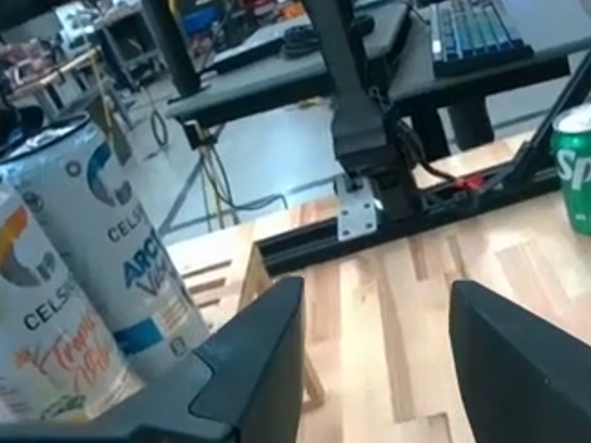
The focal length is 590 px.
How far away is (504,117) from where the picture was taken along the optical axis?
8.502ft

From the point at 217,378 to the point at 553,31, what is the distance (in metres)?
1.053

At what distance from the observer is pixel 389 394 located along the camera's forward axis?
516mm

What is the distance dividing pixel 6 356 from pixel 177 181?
3499 mm

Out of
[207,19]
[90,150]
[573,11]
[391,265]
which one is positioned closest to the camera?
[90,150]

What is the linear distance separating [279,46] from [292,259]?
0.628 metres

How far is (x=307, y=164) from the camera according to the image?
309.8 cm

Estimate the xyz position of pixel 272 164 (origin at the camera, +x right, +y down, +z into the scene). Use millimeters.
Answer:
(-121, -315, 3278)

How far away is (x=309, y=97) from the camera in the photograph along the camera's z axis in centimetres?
107.5

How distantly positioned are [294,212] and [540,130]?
36.7cm

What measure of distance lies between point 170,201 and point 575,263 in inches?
119.58

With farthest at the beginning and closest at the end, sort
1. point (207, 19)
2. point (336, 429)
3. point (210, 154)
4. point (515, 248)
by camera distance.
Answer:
point (207, 19) > point (210, 154) > point (515, 248) > point (336, 429)

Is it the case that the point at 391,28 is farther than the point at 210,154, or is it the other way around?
the point at 210,154

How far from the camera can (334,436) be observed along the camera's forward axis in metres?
0.500

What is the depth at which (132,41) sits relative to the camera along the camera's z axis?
4932 millimetres

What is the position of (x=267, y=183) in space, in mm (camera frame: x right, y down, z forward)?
(-142, -201, 3087)

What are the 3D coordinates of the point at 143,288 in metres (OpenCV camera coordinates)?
(-0.081, 0.036, 0.324)

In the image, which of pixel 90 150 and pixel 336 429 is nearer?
pixel 90 150

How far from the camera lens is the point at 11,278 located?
251 millimetres

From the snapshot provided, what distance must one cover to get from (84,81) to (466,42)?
13.629 feet

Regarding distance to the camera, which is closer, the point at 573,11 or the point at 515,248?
the point at 515,248

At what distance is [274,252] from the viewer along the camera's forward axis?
31.10 inches

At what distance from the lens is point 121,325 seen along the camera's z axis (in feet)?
1.054
